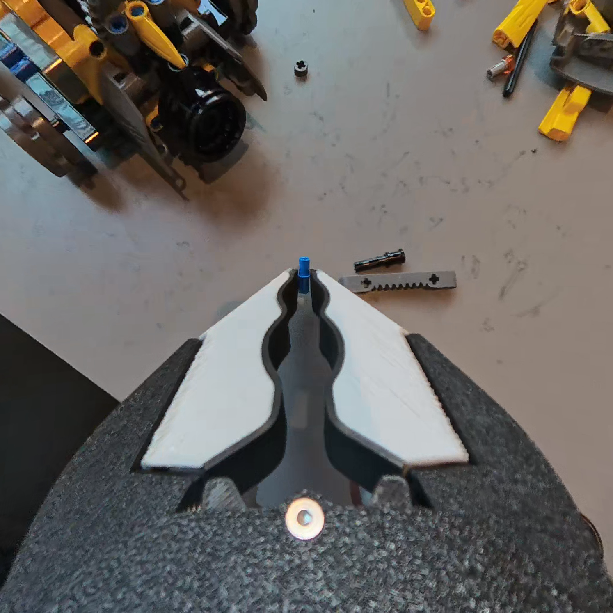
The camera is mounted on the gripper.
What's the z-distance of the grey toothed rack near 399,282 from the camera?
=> About 15.6 cm.
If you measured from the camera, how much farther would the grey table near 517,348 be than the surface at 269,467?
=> Close to 8.6 cm.
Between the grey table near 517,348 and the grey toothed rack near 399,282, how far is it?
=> roughly 6.6 cm
